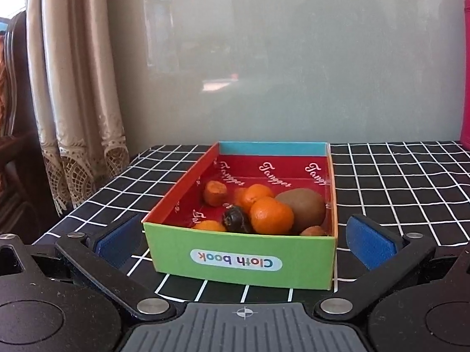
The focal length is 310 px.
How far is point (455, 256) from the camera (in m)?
0.077
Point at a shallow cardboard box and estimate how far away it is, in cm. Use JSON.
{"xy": [245, 260], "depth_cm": 24.5}
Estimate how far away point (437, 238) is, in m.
0.284
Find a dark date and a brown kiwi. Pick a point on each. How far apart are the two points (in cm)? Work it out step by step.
Dark date: at (237, 220), depth ≈ 28.9 cm
Brown kiwi: at (303, 207), depth ≈ 31.0 cm
Difference in the image plane ≈ 6.7 cm
Depth difference = 31.0 - 28.9 = 2.1 cm
Total distance = √(difference in the image plane² + depth difference²) = √(6.7² + 2.1²) = 7.0 cm
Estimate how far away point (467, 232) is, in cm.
27.9
